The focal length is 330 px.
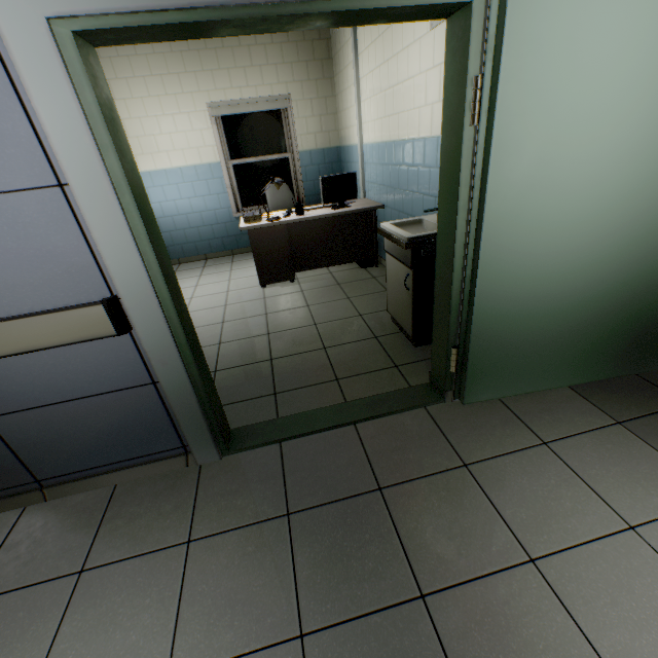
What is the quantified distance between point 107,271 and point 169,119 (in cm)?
512

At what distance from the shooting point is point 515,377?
2.14m

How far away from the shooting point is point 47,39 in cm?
108

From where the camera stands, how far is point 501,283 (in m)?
1.80

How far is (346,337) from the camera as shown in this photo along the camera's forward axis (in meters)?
3.19

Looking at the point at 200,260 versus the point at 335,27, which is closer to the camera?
the point at 335,27

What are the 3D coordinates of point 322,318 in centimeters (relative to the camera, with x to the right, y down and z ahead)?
(-7, -12, 361)

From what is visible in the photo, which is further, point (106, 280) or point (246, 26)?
point (106, 280)

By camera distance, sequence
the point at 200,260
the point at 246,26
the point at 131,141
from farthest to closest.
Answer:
the point at 200,260
the point at 131,141
the point at 246,26

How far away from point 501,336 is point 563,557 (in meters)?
1.09

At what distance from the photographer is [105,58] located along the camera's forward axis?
4766 mm

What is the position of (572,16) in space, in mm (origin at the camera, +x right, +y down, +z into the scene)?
(946, -1214, 1280)

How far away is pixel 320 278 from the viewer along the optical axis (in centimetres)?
472

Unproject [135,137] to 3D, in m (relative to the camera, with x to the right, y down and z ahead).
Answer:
(-3.09, -3.06, 5.25)

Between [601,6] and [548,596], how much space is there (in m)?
2.31

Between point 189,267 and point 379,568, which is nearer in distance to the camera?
point 379,568

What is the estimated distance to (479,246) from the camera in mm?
1685

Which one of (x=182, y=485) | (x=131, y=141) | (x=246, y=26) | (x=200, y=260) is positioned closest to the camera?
(x=246, y=26)

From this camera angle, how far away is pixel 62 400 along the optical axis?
1.70 m

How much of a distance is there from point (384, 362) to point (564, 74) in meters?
2.01

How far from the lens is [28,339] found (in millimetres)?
1474

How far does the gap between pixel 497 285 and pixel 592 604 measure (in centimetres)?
140

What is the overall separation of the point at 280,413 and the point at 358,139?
4.17m
